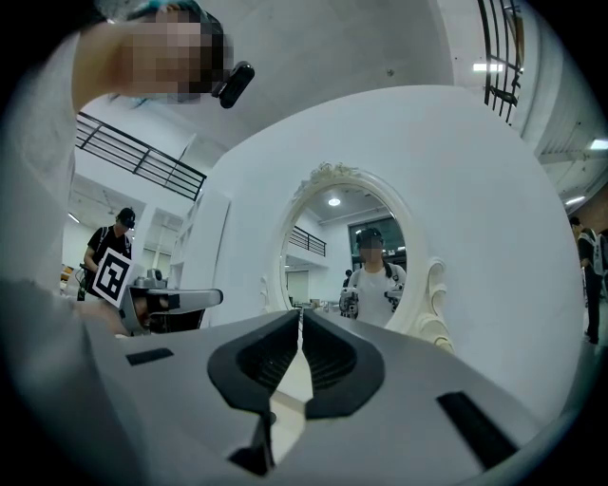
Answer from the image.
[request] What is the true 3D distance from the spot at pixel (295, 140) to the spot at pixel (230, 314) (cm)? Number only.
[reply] 117.3
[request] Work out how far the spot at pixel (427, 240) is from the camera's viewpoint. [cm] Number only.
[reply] 29.2
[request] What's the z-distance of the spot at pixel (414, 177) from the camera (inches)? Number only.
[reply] 14.2
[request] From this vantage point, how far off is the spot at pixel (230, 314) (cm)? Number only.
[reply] 73.4
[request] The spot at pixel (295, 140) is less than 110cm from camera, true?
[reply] Yes.
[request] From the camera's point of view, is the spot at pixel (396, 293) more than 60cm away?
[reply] No.
